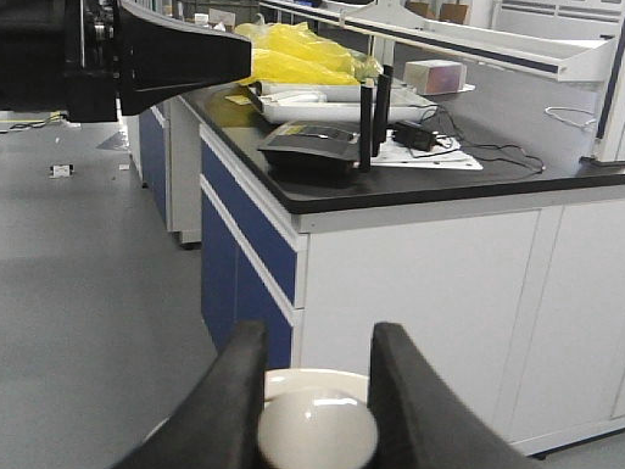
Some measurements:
Check whether the spot at (168,182) lies at a greater depth than the spot at (323,155). Write 1 for yes and 0 for no. 1
What's the camera depth reading for the spot at (183,238)? Give it in cm. Answer in a sentence. Measured from the camera, the spot at (183,238) is 247cm away.
Let me know the depth of the spot at (429,456). Give it in cm. Answer in a sentence. The spot at (429,456) appears at a camera distance of 7cm.
Is the spot at (407,128) out past 300cm from the camera? Write 1 for yes and 0 for no. 0
What's the depth of the spot at (194,295) in this frame? Give it in cm. Answer in a sentence. Along the camera's viewing axis, the spot at (194,295) is 214cm out.
What's the range from the camera to the spot at (178,151)? Give it in cm. Answer in a sentence. From the lens, the spot at (178,151) is about 234cm away.
What distance is there between the spot at (183,238) and the spot at (323,155)? Give it in cm. Answer in a sentence. Between the spot at (183,238) and the spot at (323,155), the distance is 154cm.
